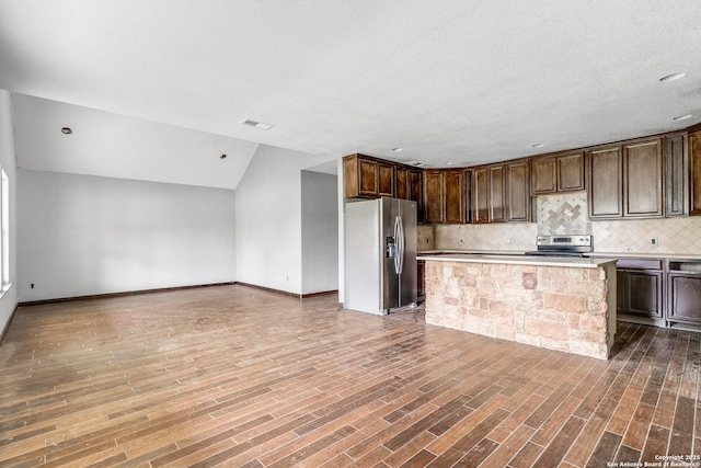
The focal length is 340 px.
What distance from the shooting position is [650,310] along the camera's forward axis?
172 inches

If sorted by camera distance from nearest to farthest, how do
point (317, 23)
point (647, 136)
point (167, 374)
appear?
point (317, 23), point (167, 374), point (647, 136)

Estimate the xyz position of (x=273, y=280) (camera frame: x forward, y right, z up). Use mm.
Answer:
(7789, -1771, -1055)

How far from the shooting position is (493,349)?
3584 millimetres

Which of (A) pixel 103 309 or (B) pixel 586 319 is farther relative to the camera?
(A) pixel 103 309

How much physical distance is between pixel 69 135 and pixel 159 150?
4.78ft

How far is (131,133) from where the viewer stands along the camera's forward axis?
6.50 metres

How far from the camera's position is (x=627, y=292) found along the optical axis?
15.0ft

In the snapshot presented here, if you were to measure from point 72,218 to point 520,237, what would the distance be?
877 centimetres

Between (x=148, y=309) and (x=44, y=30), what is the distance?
4.81 m

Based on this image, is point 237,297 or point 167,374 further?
point 237,297

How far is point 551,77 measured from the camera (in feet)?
9.48

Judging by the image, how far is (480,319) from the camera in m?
4.14

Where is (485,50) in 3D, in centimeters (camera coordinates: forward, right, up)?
(247, 99, 133)

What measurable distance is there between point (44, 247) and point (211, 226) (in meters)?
3.26

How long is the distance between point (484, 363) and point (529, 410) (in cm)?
86

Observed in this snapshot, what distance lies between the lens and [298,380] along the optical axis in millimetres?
2867

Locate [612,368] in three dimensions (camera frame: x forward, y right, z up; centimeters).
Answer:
(304, 235, -121)

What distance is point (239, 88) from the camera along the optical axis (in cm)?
308

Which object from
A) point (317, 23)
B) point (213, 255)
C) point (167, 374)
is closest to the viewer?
point (317, 23)

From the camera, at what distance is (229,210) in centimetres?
912

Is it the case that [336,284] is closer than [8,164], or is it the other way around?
[8,164]

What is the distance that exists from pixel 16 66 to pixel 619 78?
16.0 feet
